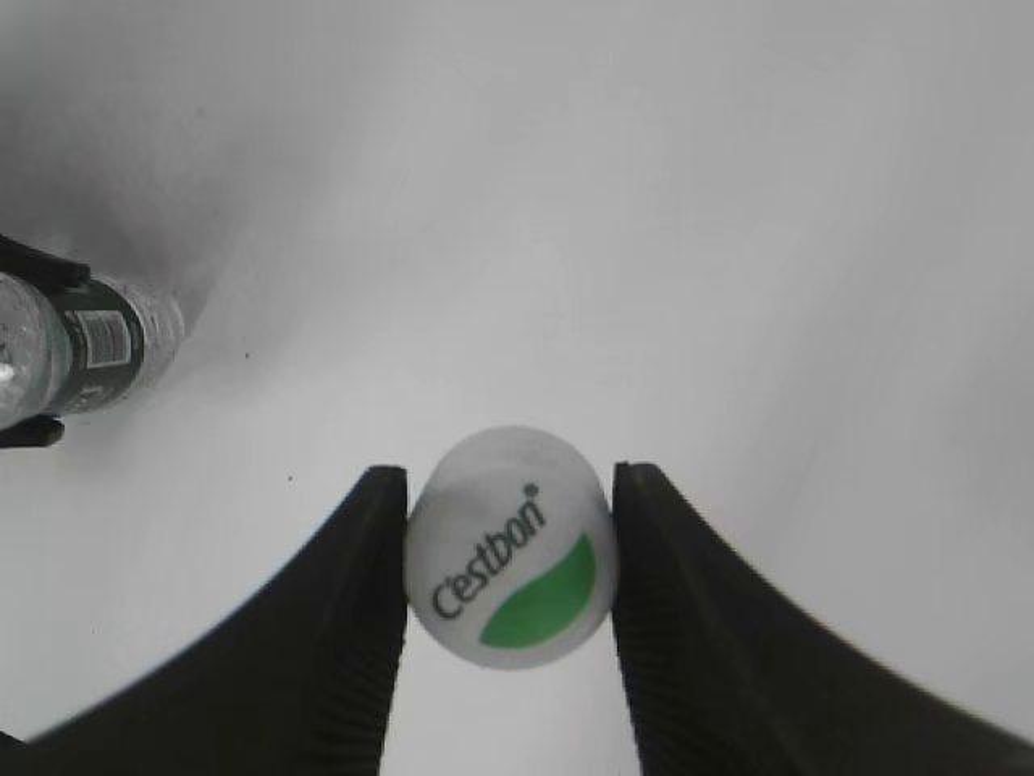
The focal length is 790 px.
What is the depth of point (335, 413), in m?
0.345
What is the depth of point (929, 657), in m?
0.340
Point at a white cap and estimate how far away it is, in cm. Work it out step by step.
Pixel: (511, 548)
Endpoints: (511, 427), (511, 670)
Apparent size = 670 - 427 = 243 px
Physical size ≈ 3.4 cm
Distance from the camera = focal length × physical size / apparent size = 790 × 3.4 / 243 = 11.1 cm
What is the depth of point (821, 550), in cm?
33.9
